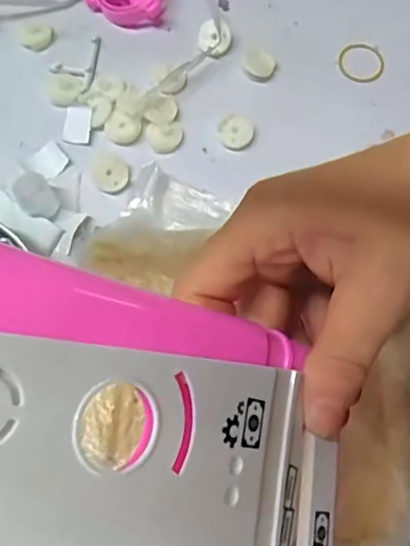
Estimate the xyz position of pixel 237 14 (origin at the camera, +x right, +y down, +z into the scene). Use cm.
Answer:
(2.3, -18.3, 36.7)

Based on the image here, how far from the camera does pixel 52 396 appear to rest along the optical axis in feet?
0.421

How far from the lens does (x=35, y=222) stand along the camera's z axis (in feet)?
1.073

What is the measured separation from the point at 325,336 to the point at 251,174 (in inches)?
7.04

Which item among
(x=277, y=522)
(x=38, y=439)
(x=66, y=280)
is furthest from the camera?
(x=277, y=522)

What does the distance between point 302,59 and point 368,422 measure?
0.243 meters

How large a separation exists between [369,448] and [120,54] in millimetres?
294

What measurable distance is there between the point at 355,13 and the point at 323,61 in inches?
1.73

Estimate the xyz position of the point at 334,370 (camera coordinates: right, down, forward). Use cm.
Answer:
(4.4, 3.3, 18.0)

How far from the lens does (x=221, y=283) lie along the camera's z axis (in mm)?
183

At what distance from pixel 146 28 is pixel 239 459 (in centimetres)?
31.1

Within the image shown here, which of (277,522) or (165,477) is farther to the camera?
(277,522)

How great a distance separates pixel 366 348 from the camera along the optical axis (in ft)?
0.580

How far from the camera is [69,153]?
1.132 ft

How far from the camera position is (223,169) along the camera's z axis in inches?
13.46

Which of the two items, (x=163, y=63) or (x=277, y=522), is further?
(x=163, y=63)

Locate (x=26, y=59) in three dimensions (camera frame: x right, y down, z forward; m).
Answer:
(-0.122, -0.146, 0.363)

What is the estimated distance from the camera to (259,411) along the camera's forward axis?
0.552 feet

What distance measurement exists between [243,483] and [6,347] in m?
0.082

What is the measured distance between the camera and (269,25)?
0.365 meters

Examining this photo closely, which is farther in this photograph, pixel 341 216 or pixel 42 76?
pixel 42 76

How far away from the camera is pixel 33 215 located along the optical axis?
1.079ft

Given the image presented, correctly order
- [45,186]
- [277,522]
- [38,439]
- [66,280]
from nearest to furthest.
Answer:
[38,439] < [66,280] < [277,522] < [45,186]
